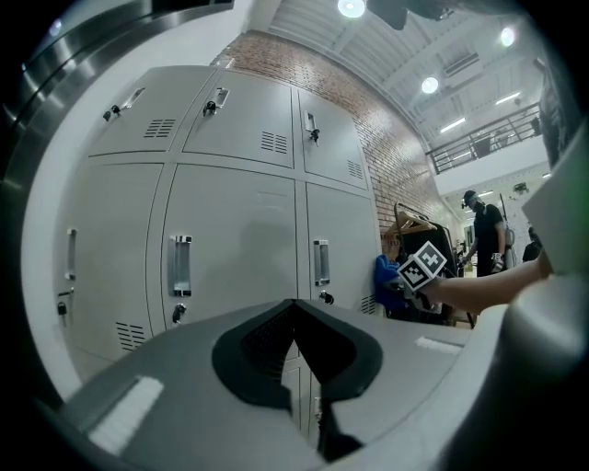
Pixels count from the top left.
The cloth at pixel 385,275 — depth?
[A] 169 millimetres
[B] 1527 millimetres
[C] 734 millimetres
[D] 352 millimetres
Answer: D
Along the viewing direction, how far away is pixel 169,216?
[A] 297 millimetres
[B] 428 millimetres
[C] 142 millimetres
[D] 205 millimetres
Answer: D
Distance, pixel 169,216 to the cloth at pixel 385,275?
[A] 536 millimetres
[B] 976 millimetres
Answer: A
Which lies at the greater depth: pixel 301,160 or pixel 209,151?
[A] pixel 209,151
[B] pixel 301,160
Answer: B
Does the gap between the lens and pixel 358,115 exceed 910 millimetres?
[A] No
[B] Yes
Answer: B
